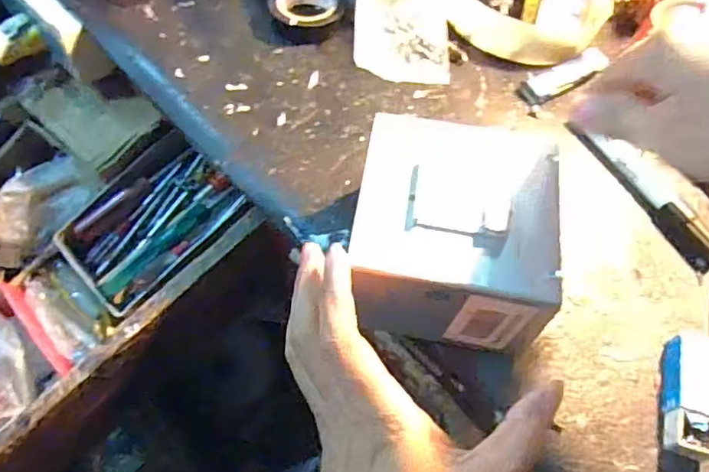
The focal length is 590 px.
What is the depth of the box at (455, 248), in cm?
34.0
